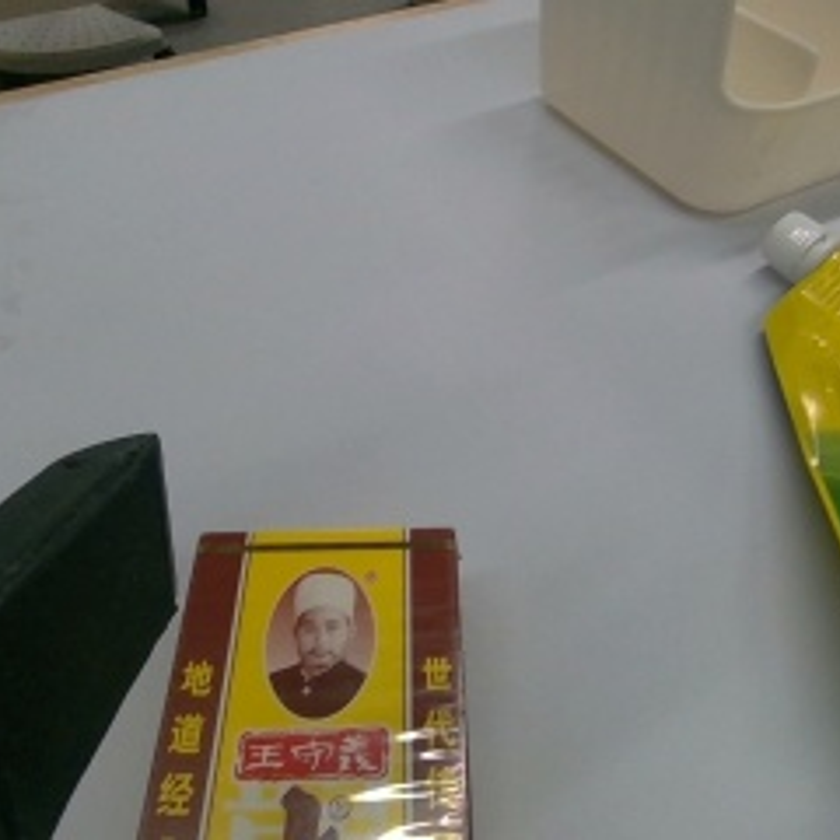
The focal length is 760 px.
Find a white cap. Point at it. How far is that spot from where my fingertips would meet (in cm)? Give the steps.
Where the fingertips would meet: pixel (497, 463), depth ≈ 11.2 cm
White cap: pixel (799, 243), depth ≈ 25.7 cm
Forward = object depth − fingertip depth = 25.7 − 11.2 = 14.5 cm
Right of the fingertips ≈ 11.7 cm
Down from the fingertips ≈ -6.6 cm
Straight-line distance = √(forward² + right² + down²) = √(14.5² + 11.7² + (-6.6)²) = 19.8 cm
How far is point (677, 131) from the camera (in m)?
0.281
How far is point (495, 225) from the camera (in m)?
0.294
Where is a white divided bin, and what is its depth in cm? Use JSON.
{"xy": [687, 113], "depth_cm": 27.2}
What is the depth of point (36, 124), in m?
0.349
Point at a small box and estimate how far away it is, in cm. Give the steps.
Location: (309, 747)
Edges: (169, 684), (460, 684)
Apparent size = 460 − 169 = 291 px
Physical size ≈ 5.7 cm
Depth = focal length × physical size ÷ apparent size = 760 × 5.7 ÷ 291 = 14.9 cm
